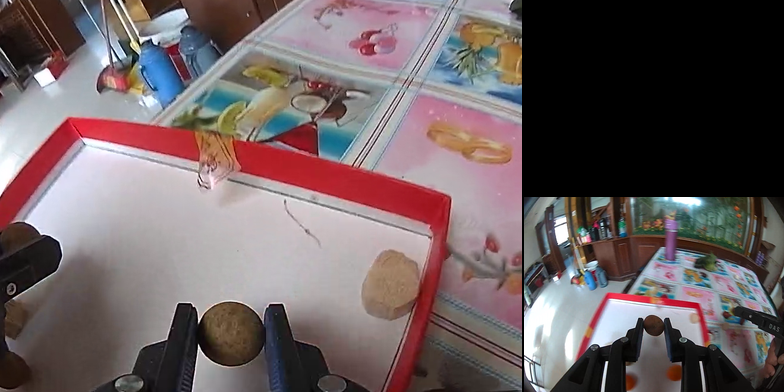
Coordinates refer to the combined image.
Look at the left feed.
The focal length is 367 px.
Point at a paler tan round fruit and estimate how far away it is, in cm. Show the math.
Position in the image: (232, 332)
Edges: (228, 367), (234, 301)
Span in pixels = sqrt((234 - 228)^2 + (367 - 301)^2) = 66 px
Actual span ≈ 2.2 cm
Depth = focal length * actual span / span in pixels = 367 * 2.2 / 66 = 12.2 cm
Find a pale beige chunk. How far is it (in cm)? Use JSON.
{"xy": [389, 283], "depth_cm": 13.5}
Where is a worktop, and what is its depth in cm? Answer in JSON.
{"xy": [500, 150], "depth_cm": 16.6}
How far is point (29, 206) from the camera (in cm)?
24.6
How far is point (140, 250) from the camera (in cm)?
19.5
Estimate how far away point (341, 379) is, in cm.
7.8
